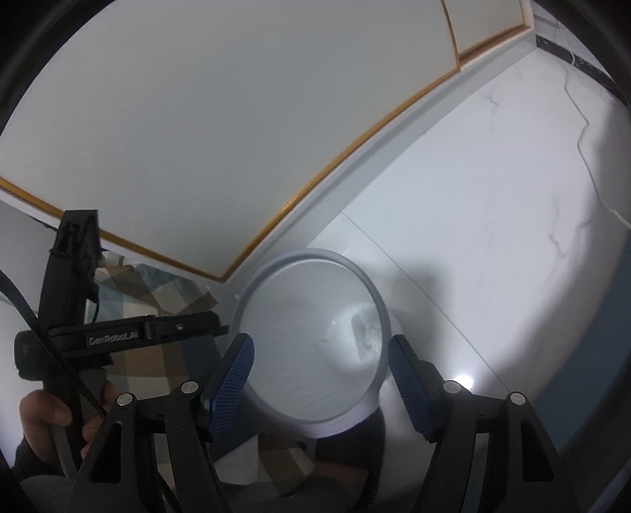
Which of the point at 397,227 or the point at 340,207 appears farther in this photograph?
the point at 340,207

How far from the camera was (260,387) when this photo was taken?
0.278 m

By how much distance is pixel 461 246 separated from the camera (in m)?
0.413

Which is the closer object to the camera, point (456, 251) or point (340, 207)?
point (456, 251)

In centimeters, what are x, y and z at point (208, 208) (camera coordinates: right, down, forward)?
(-18.9, -11.1, 36.7)

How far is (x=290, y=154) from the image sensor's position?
0.384 m

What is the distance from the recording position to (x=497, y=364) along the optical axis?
32.5 centimetres

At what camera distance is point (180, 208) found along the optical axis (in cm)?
33.3

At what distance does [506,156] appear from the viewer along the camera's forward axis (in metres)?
0.394

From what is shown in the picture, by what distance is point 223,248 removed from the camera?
0.446 metres

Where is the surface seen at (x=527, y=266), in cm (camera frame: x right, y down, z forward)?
(38.5, -1.4, 33.5)

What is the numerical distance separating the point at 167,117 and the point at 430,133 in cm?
57.6

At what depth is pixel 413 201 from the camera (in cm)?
48.3

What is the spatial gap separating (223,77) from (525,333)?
62.1cm

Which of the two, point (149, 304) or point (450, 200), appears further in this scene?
point (450, 200)

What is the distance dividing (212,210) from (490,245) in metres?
0.511

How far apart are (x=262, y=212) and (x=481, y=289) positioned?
43.4 cm

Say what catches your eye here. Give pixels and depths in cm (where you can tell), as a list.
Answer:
- paper (365, 335)
- bin (375, 292): 23.9 cm
